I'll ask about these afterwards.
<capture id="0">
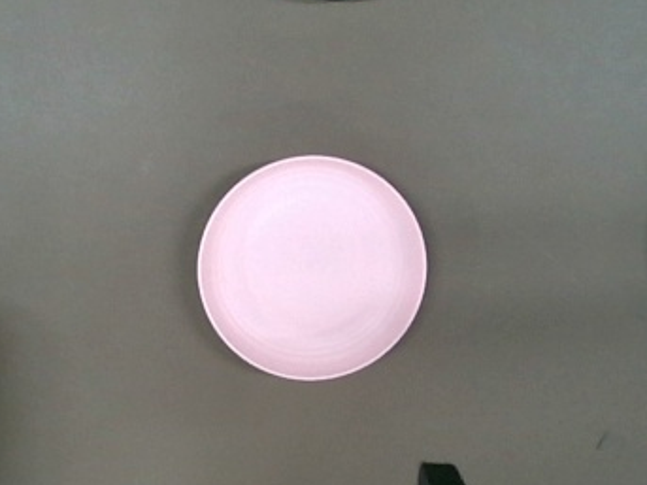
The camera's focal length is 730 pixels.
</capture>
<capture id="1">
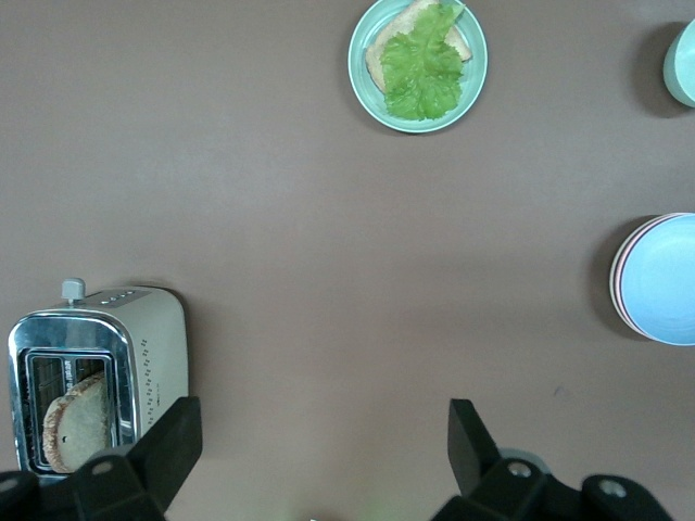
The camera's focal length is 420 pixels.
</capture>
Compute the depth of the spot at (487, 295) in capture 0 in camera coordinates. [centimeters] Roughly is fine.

69 cm.

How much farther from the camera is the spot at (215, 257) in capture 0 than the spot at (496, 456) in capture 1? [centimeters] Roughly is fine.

54 cm.

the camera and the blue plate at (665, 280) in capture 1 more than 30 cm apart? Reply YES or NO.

YES.

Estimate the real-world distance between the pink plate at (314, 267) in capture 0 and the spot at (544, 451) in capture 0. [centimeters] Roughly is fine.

28 cm.

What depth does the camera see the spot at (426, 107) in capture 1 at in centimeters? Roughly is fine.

62 cm.

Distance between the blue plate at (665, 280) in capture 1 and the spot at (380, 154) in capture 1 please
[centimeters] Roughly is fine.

48 cm.

